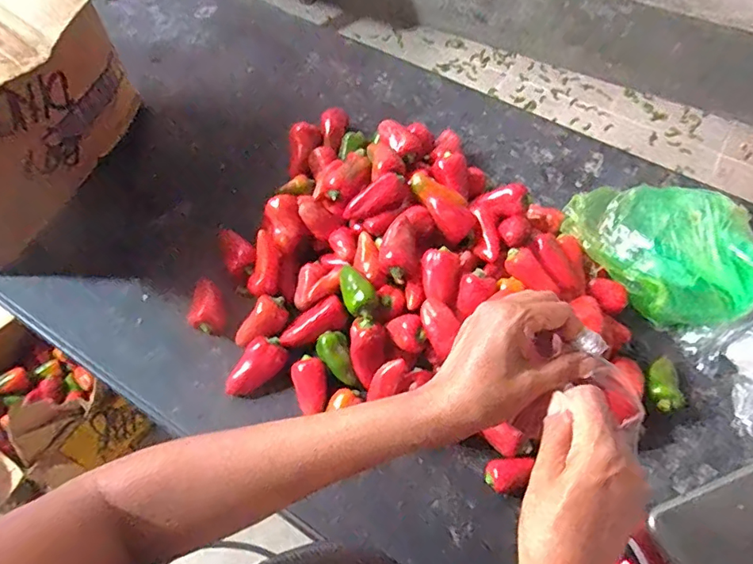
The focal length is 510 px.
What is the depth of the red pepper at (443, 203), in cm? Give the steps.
Edge pixels: (416, 172), (463, 240)
True size ≈ 11.3 cm
Apparent size = √((463 - 416)² + (240 - 172)²) = 83 px
Depth = focal length × true size / apparent size = 510 × 11.3 / 83 = 69.4 cm
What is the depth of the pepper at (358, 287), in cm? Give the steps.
Edge pixels: (346, 265), (358, 316)
True size ≈ 6.8 cm
Apparent size = √((358 - 346)² + (316 - 265)²) = 52 px
Depth = focal length × true size / apparent size = 510 × 6.8 / 52 = 66.7 cm
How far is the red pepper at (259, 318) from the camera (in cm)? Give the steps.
Edge pixels: (275, 297), (243, 347)
True size ≈ 8.2 cm
Apparent size = √((275 - 243)² + (347 - 297)²) = 59 px
Depth = focal length × true size / apparent size = 510 × 8.2 / 59 = 70.9 cm
